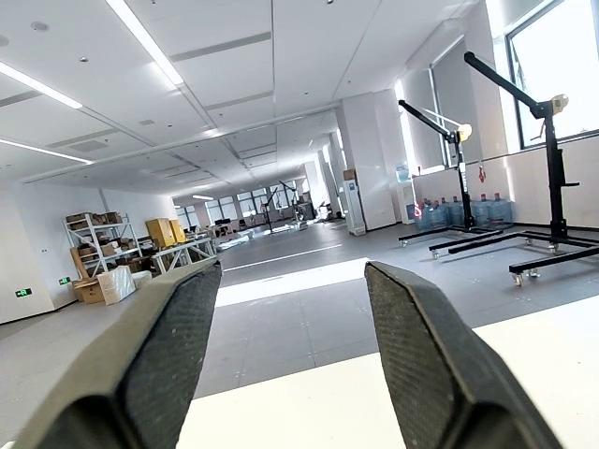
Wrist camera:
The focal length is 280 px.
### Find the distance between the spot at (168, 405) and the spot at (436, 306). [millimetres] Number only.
66

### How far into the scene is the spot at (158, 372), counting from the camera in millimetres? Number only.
62

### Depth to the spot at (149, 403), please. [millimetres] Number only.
58

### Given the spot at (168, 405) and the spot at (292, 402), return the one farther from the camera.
spot at (292, 402)

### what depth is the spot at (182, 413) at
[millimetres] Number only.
73

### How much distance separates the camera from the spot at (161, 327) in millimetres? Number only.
63

